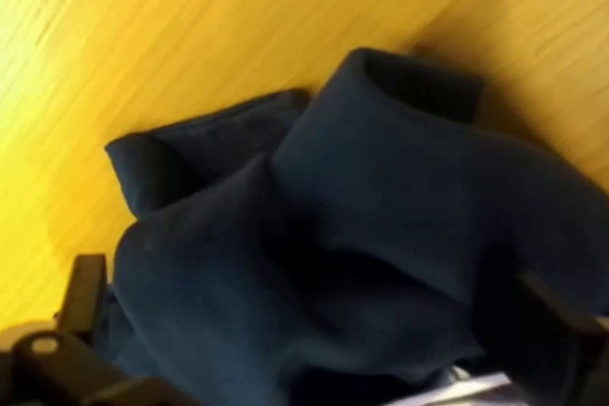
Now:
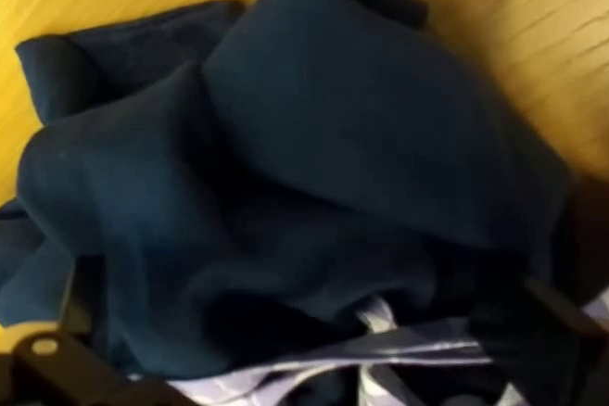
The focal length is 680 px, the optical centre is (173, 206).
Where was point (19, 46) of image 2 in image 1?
[108, 146]
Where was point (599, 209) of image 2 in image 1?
out of view
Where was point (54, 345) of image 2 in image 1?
on the gripper
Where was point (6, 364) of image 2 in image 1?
on the gripper
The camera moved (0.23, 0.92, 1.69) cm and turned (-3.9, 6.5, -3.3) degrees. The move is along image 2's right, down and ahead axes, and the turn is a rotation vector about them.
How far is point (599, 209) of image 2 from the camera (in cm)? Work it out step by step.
In image 1: out of view, so can't triangulate
Depth by eye ~ 20.3 cm
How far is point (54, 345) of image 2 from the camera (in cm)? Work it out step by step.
In image 1: it moves with the camera, so can't triangulate
Depth by eye ~ 11.5 cm
